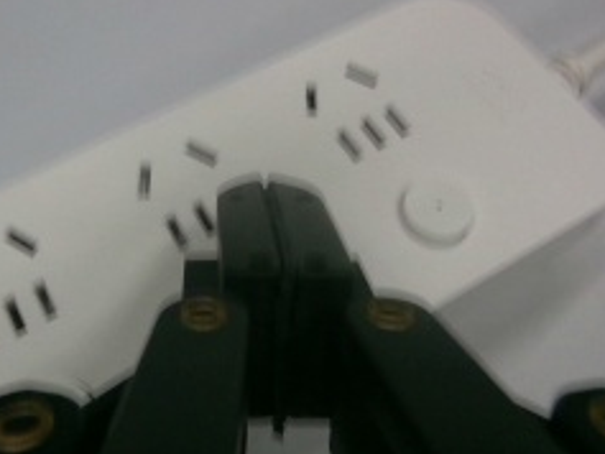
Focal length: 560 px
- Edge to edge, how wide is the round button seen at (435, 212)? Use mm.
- Roughly 15 millimetres.
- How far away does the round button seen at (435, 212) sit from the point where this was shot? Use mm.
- Roughly 115 millimetres.
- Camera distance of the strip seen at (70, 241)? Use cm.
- Roughly 11.5 centimetres.
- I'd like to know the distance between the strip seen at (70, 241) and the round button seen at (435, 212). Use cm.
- Roughly 7.6 centimetres.
